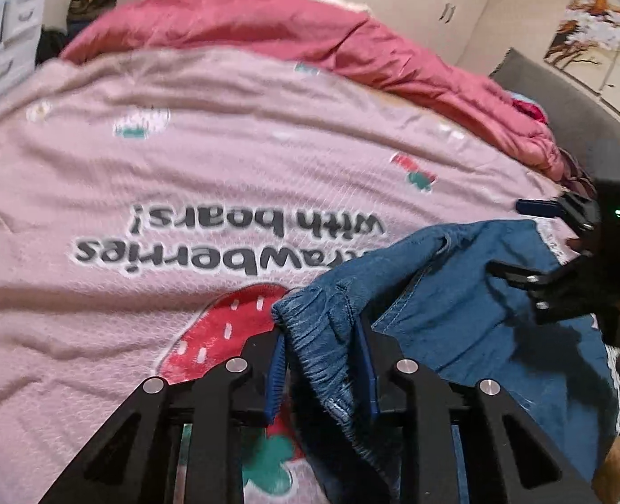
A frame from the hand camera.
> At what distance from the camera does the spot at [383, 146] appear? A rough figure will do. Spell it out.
thirty-two centimetres
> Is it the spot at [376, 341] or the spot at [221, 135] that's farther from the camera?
the spot at [221, 135]
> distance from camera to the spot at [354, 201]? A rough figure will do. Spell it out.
twenty-two centimetres
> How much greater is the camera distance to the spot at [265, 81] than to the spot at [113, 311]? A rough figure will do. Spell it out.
eighteen centimetres
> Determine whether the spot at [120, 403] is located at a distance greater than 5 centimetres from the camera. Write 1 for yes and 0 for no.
1
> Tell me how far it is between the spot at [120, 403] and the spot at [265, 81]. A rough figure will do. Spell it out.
thirty-six centimetres
